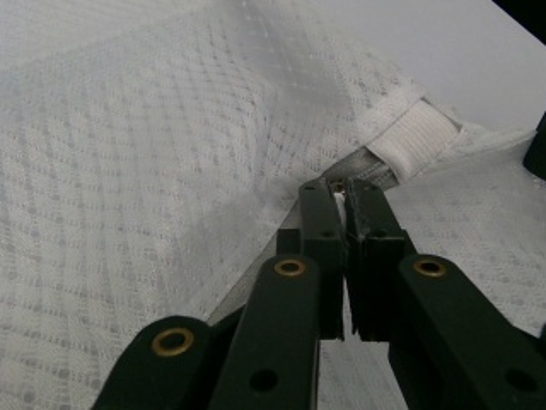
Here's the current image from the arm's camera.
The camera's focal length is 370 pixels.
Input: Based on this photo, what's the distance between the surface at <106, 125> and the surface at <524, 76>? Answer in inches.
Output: About 11.5 in, straight-line.
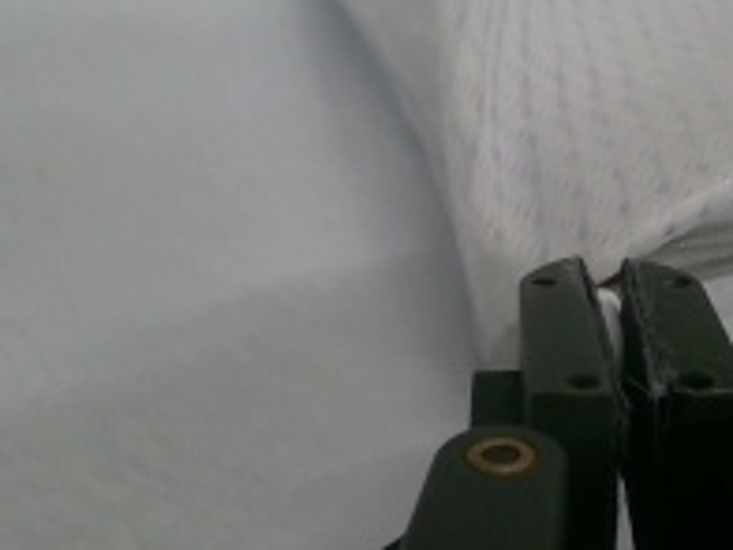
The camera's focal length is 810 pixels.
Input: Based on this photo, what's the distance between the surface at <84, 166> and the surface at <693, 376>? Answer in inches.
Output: About 4.7 in, straight-line.
